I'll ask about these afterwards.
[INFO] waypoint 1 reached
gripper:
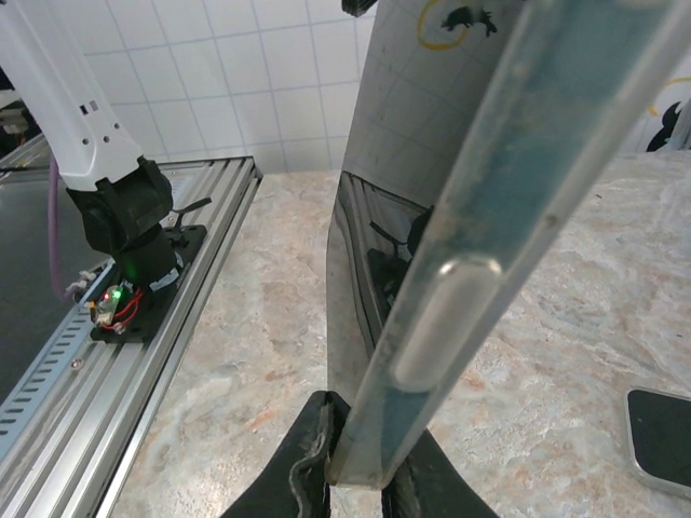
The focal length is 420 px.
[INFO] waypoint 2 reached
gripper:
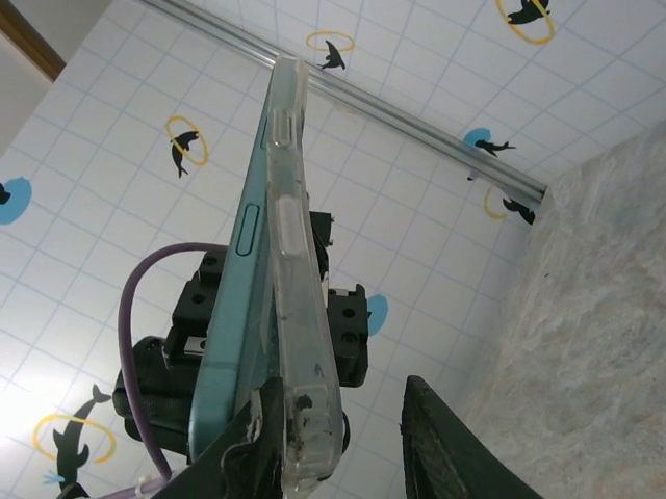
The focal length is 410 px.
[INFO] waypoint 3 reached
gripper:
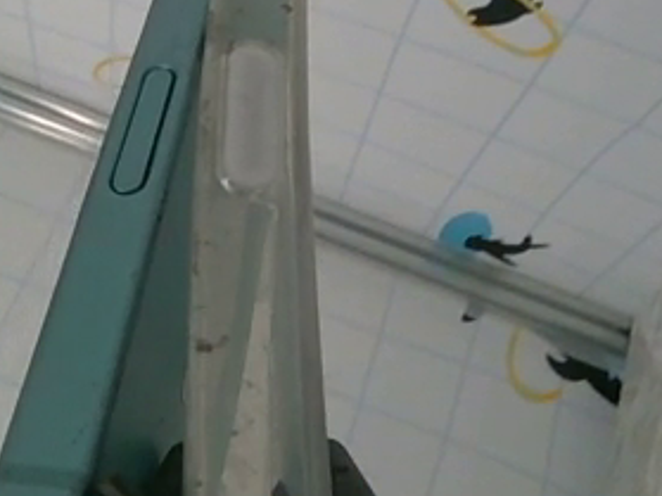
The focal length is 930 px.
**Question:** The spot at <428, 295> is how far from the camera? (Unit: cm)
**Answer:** 90.9

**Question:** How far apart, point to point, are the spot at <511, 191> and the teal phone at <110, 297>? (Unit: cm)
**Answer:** 72.5

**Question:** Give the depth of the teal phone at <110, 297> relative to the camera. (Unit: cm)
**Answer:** 8.9

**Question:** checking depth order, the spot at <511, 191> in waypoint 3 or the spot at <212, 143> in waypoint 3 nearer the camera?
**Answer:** spot at <212, 143> in waypoint 3

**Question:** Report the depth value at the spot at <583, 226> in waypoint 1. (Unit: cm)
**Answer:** 51.1

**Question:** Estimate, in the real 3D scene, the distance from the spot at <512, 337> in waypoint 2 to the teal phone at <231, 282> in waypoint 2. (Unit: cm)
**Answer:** 62.6

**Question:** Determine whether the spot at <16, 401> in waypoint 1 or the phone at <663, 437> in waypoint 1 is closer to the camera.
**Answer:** phone at <663, 437> in waypoint 1

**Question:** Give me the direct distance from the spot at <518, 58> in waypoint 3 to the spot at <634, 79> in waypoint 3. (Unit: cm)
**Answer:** 7.7

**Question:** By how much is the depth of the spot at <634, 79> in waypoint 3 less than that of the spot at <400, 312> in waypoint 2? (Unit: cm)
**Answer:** 14.2

